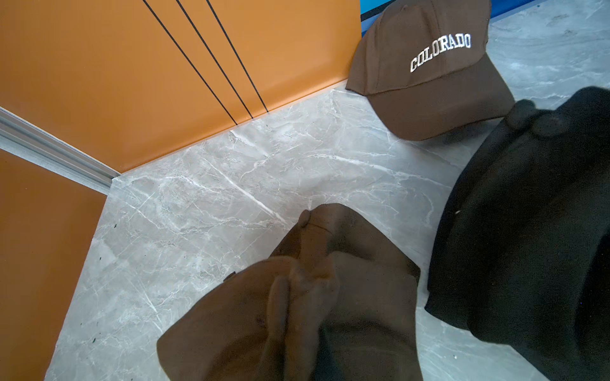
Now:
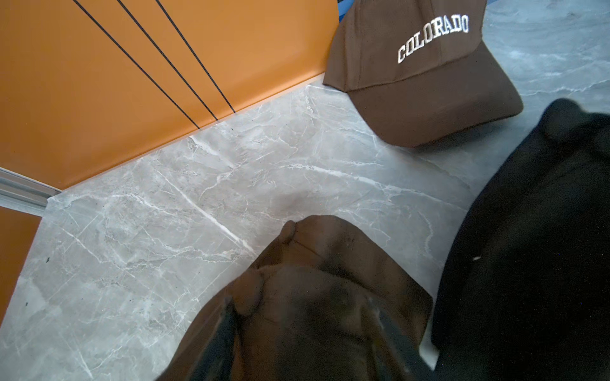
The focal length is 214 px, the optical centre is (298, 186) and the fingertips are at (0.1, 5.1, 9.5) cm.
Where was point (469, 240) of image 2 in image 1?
[453, 203]
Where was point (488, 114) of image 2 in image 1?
[483, 114]
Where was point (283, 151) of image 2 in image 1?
[310, 143]
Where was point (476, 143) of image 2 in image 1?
[473, 138]
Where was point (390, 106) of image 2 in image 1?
[402, 107]
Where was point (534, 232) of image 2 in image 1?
[493, 190]
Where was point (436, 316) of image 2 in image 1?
[431, 267]
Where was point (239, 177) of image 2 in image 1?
[272, 164]
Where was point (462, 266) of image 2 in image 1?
[448, 223]
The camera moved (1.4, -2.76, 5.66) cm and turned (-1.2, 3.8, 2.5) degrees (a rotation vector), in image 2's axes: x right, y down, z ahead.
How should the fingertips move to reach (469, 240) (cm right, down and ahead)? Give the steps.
Same point in image 1: (453, 203)
Lens distortion: small
With the camera's turn undone = (453, 203) rotated by (1.2, -3.8, -2.5) degrees = (433, 192)
Disparity in y = 192 - 240 = -48 px
Pixels from centre = 192 - 186 = 6 px
Depth = (focal length * move down - pixels from centre * move ahead) / disparity = (214 * (-2.76) - 6 * 5.66) / (-48) = (-590.64 - 33.96) / (-48) = -624.6 / (-48) = 13.0 cm
Right of the camera ~ 10.4 cm
Down from the camera ~ 3.1 cm
From the fingertips = (right, down, depth) - fingertips = (10.4, 3.1, 13.0) - (0.1, 5.1, 9.5) = (10.3, -2.0, 3.5) cm
Between the fingers? no
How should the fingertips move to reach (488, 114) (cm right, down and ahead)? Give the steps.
Same point in image 1: (483, 114)
Lens distortion: small
With the camera's turn undone = (483, 114) rotated by (1.2, -3.8, -2.5) degrees = (458, 106)
Disparity in x = 458 - 488 = -30 px
Pixels from centre = 458 - 298 = 160 px
Depth = (focal length * move right - pixels from centre * move ahead) / disparity = (214 * 1.4 - 160 * 5.66) / (-30) = (299.6 - 905.6) / (-30) = -606 / (-30) = 20.2 cm
Right of the camera ~ 18.0 cm
Down from the camera ~ -6.4 cm
From the fingertips = (right, down, depth) - fingertips = (18.0, -6.4, 20.2) - (0.1, 5.1, 9.5) = (17.9, -11.5, 10.7) cm
Between the fingers? no
